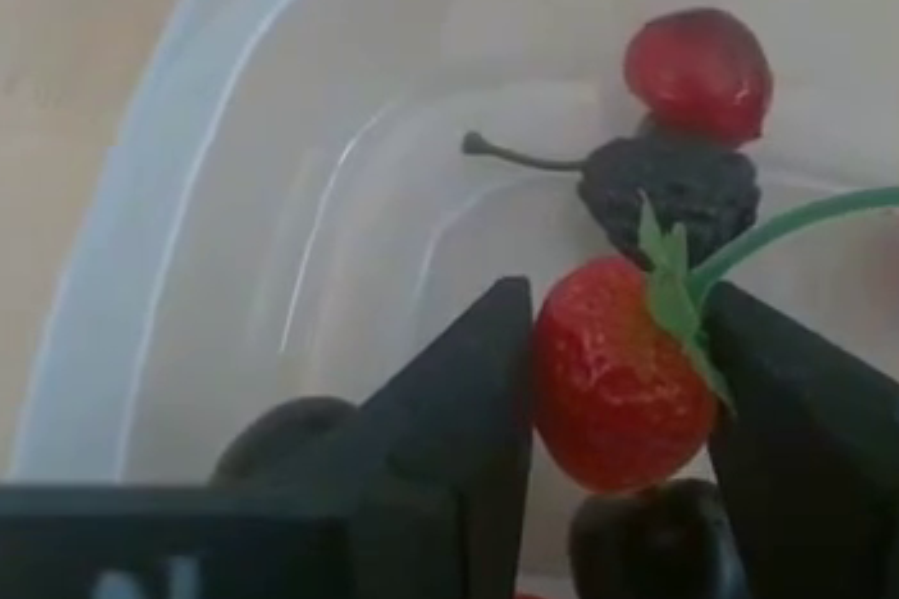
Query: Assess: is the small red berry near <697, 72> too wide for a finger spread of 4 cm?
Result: Nope
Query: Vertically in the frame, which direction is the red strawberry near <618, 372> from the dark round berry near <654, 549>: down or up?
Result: up
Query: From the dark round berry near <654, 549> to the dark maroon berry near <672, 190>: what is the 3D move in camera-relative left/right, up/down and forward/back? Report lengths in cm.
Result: 0.5 to the right, 4.3 up, 1.9 forward
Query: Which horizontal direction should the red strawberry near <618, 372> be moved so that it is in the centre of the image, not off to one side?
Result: left
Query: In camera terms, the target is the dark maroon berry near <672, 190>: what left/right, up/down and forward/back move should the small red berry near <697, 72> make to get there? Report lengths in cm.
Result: 0.6 to the left, 1.8 down, 0.9 back
